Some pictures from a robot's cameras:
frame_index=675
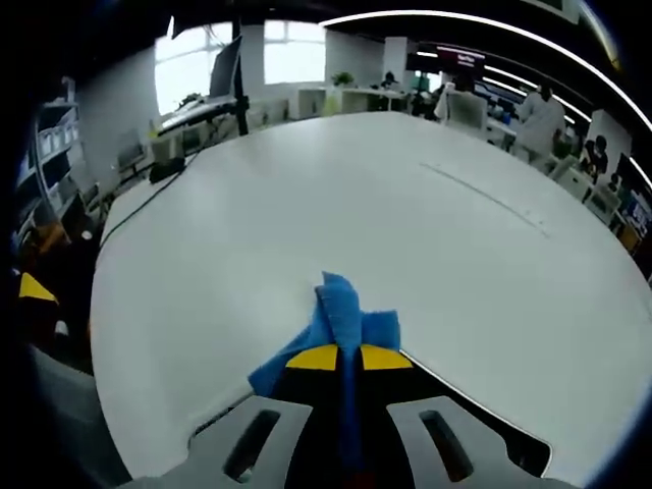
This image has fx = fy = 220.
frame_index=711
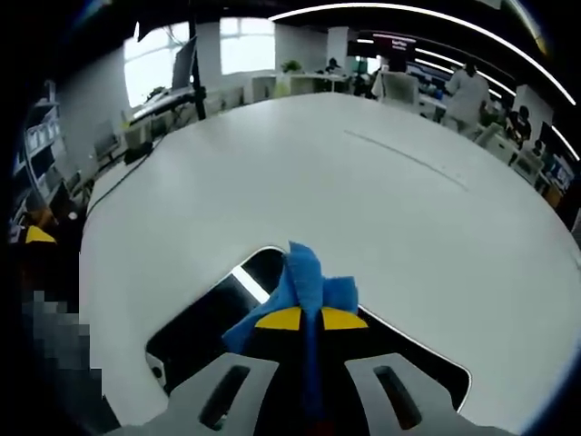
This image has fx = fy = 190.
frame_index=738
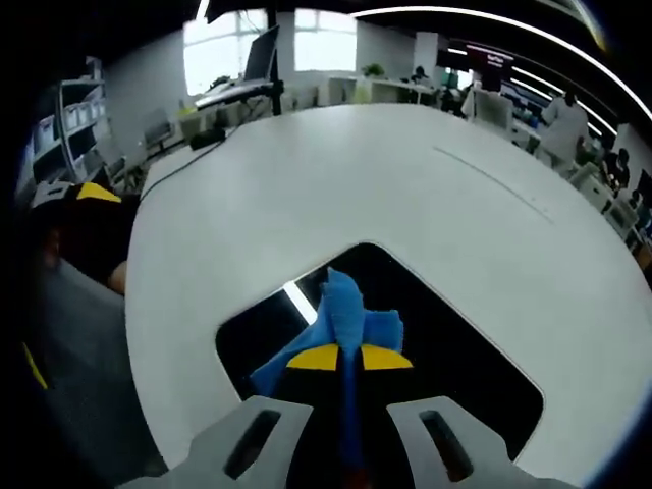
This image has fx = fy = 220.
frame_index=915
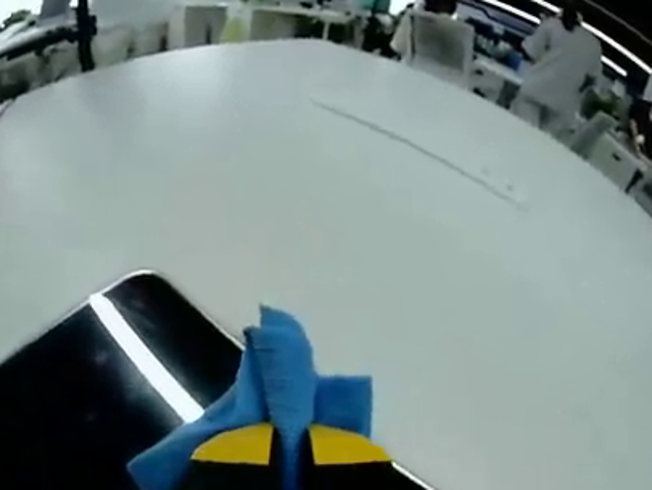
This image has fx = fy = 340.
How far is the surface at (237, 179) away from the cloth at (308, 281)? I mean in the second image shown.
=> Roughly 19.0 centimetres.
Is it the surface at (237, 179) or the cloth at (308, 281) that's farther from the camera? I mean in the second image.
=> I'd go with the surface at (237, 179).
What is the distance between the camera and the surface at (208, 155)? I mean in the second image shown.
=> I'd estimate 31.5 centimetres.
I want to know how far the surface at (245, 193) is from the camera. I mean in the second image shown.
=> Approximately 23.2 centimetres.
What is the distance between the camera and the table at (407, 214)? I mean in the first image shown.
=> It's 24.6 centimetres away.
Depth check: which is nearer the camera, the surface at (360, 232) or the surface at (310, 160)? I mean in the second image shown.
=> The surface at (360, 232) is closer.
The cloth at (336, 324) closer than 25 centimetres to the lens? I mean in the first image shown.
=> yes
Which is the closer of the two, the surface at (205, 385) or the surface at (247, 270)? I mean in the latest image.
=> The nearer one is the surface at (205, 385).
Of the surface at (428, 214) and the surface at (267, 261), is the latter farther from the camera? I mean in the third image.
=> no
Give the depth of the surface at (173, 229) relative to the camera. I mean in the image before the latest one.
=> 21.4 centimetres from the camera.
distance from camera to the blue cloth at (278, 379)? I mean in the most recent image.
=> It's roughly 11.5 centimetres from the lens.
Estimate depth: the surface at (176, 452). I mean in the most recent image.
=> The camera is 9.9 centimetres from the surface at (176, 452).
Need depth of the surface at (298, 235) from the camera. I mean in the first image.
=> Roughly 21.5 centimetres from the viewpoint.
